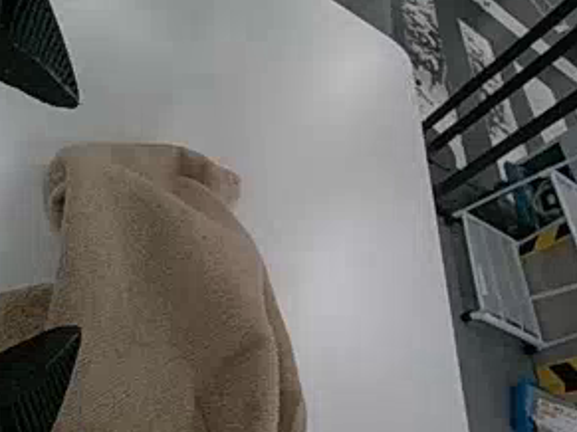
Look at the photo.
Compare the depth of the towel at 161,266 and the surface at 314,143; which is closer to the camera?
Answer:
the towel at 161,266
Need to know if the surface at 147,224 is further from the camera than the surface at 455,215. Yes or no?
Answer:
no
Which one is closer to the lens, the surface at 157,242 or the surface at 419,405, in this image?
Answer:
the surface at 157,242
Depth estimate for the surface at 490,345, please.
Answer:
about 73.4 in
